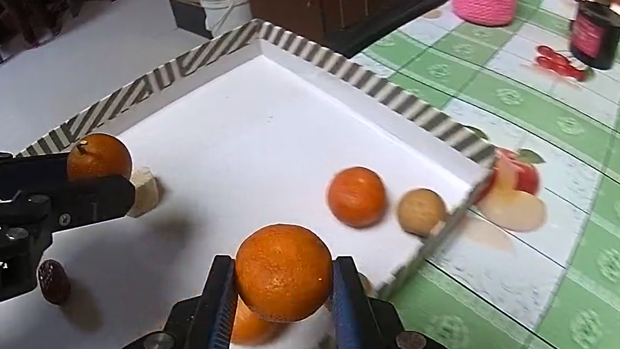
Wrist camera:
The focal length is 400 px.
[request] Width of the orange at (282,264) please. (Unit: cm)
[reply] Best guess: 2.8 cm.
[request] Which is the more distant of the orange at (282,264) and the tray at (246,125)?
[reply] The more distant is the tray.
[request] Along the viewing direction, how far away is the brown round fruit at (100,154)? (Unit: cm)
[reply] About 16.0 cm.
